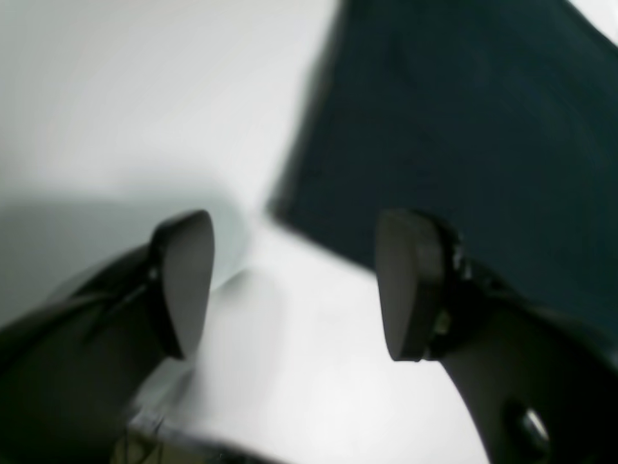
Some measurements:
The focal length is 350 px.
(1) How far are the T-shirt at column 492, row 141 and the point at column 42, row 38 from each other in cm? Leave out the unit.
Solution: 25.0
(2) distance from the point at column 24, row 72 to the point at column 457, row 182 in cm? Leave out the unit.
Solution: 21.1
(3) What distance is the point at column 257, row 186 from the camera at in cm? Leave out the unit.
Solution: 15.1
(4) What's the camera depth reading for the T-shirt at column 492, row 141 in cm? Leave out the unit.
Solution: 23.7
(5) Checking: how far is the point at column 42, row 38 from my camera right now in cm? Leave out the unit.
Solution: 13.2
